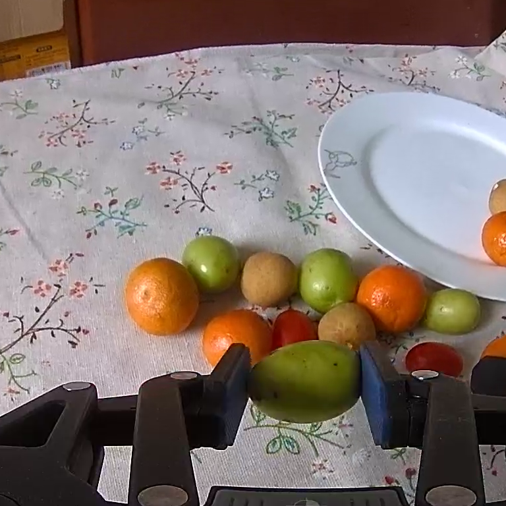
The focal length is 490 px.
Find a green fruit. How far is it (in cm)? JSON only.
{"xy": [308, 383], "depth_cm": 13.7}
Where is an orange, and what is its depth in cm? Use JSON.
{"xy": [162, 299], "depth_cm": 20.4}
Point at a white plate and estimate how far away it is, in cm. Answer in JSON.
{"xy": [411, 165], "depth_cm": 33.4}
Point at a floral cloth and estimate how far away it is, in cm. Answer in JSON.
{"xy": [34, 189], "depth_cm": 27.3}
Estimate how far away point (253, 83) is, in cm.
37.5
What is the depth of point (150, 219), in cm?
27.0
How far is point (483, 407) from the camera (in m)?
0.09
